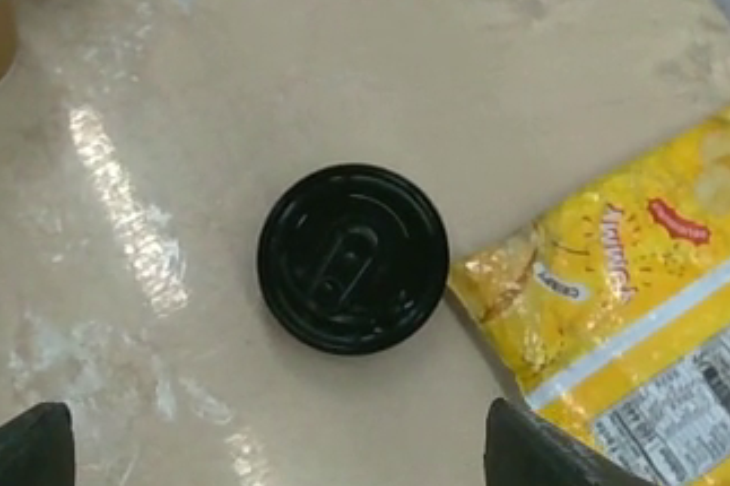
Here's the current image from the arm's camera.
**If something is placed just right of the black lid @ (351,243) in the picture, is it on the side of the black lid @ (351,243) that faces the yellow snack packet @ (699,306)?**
yes

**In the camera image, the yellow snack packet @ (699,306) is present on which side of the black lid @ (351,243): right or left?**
right

